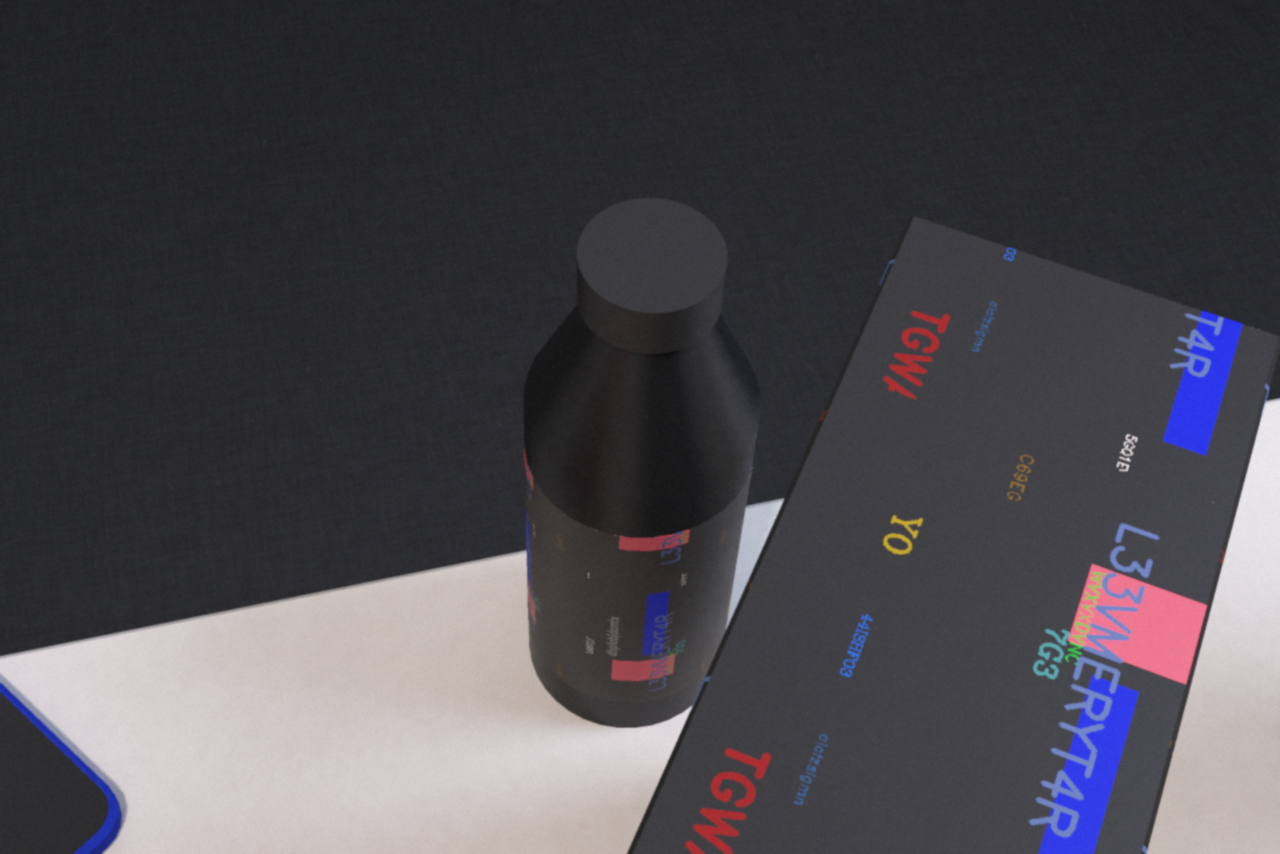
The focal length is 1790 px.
[INFO] farther from viewpoint pixel [761, 486] vs the bottle at [637, 469]: pixel [761, 486]
[INFO] measured depth of pixel [578, 601]: 0.423 metres
[INFO] depth at pixel [1162, 503]: 0.262 metres
[INFO] pixel [1199, 36] distance from viewpoint: 1.591 metres
